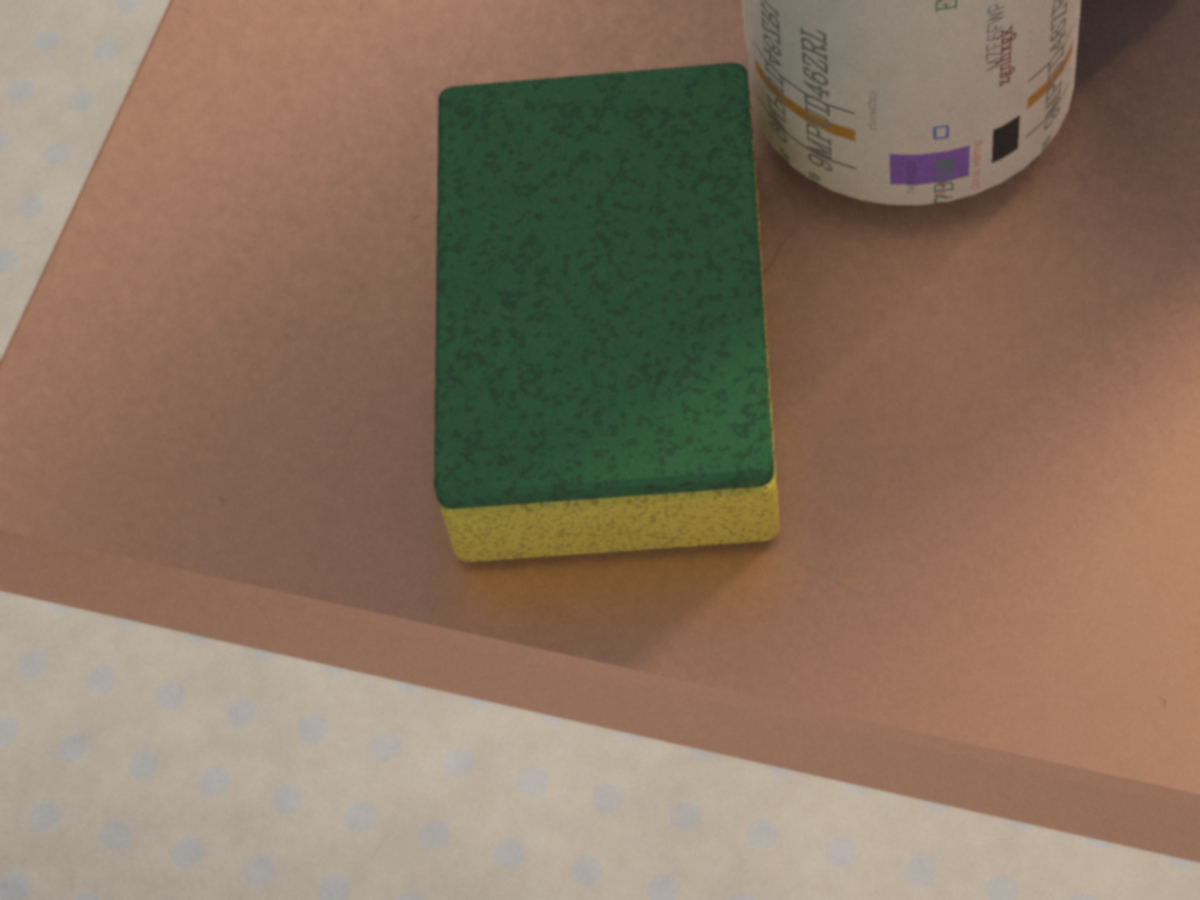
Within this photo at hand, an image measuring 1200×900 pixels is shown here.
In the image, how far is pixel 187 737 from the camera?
1.494 metres

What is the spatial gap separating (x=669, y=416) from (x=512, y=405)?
3.1cm

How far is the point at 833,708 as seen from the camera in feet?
1.662

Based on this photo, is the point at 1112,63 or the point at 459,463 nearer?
the point at 459,463

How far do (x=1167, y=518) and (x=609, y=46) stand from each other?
0.172 meters

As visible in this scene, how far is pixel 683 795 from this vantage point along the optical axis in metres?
1.444

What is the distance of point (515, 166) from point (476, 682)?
0.108 metres

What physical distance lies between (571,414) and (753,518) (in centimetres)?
4.2

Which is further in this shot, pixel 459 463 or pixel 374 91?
pixel 374 91

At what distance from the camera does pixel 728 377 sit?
1.685 ft

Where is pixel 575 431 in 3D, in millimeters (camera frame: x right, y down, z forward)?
(-5, -4, 511)

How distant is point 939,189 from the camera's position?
55.4cm

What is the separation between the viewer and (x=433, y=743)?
4.842 feet

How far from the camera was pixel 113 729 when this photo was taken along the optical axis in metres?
1.502

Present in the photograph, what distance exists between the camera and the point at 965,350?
545 millimetres

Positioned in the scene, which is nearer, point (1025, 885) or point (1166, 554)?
point (1166, 554)

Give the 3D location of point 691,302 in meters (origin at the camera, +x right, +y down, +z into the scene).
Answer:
(0.018, -0.030, 0.524)

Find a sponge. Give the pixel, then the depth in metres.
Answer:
[601,316], 0.524 metres
